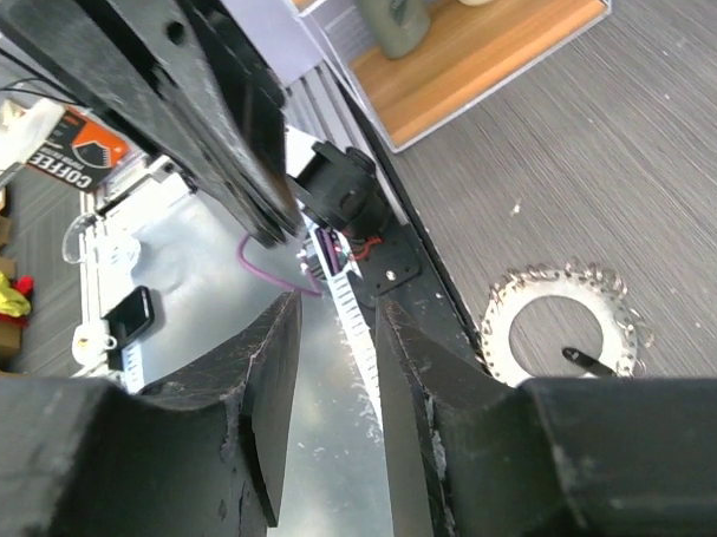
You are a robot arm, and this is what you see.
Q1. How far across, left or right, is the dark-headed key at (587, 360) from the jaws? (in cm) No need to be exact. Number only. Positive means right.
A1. 23

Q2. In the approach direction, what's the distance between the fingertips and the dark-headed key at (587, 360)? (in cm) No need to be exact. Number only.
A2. 12

